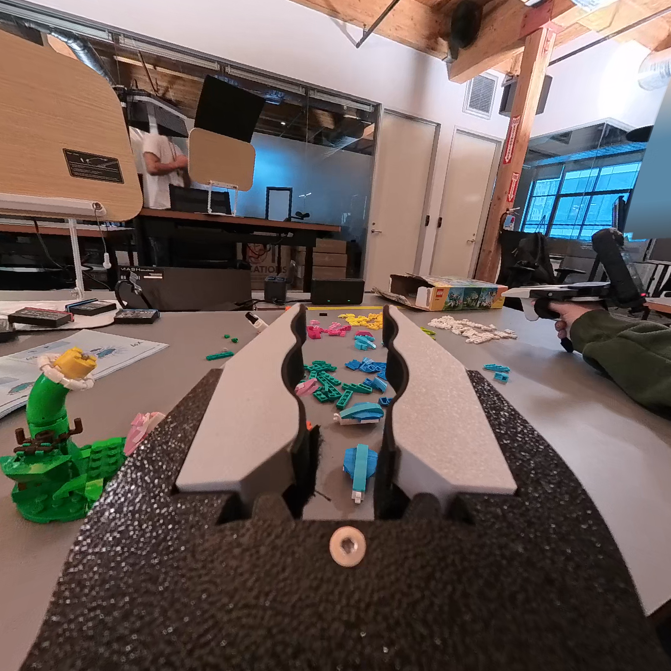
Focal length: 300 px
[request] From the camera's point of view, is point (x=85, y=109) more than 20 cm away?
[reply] Yes.
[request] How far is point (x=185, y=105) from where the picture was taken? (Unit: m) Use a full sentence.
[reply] The camera is separated from point (x=185, y=105) by 3.493 m.
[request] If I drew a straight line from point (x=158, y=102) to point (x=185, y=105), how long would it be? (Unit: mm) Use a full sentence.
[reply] The direct distance between point (x=158, y=102) and point (x=185, y=105) works out to 2797 mm.
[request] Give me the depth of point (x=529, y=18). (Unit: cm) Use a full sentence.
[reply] Point (x=529, y=18) appears at a camera distance of 299.3 cm.
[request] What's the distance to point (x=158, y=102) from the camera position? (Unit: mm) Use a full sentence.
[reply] From where the picture was taken, point (x=158, y=102) is about 1371 mm away.
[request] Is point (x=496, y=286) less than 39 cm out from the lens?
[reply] No.
